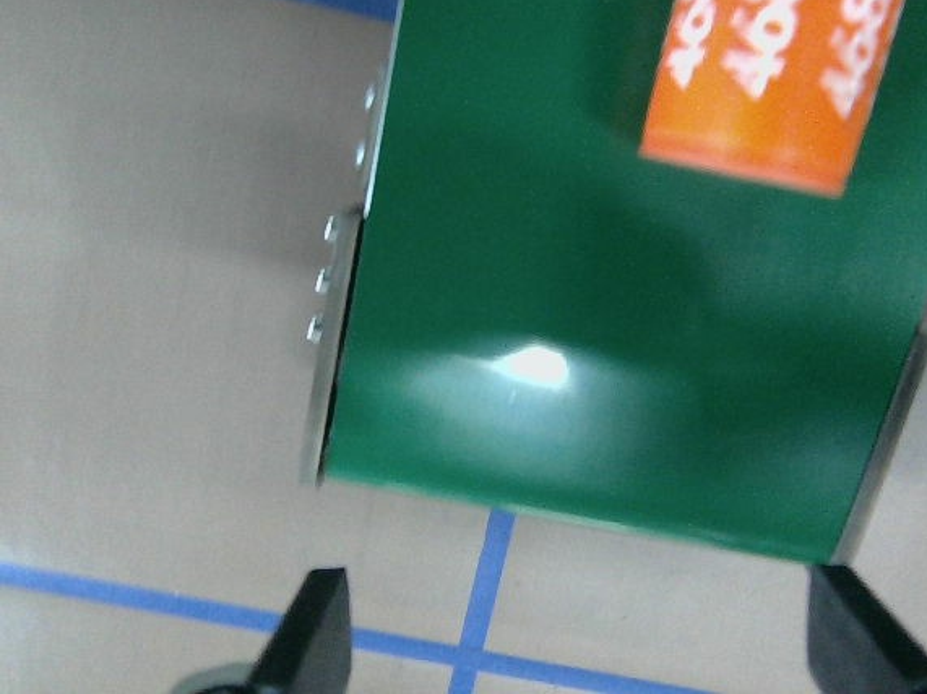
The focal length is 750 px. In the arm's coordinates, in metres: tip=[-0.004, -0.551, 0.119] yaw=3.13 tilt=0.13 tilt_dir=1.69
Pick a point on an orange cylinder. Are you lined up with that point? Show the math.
Orange cylinder: pixel (788, 4)
Where the gripper would land: (564, 468)
Error right in the image ≈ 0.047 m
Error up in the image ≈ 0.120 m
Image right, in the arm's axes = (cos(yaw), sin(yaw)) = (cos(3.13), sin(3.13)) = (-1.000, 0.012)
Image up, in the arm's axes = (-sin(yaw), cos(yaw)) = (-0.012, -1.000)
Move = error right · image right + error up · image up = 0.047 · (-1.000, 0.012) + 0.120 · (-0.012, -1.000) = (-0.048, -0.119) m
New position = tip + move = (-0.004, -0.551) + (-0.048, -0.119) = (-0.052, -0.670) m
Distance to move = √((-0.048)² + (-0.119)²) = 0.128 m
Lined up (within 0.02 m)? 0.128 ≥ 0.02, so no
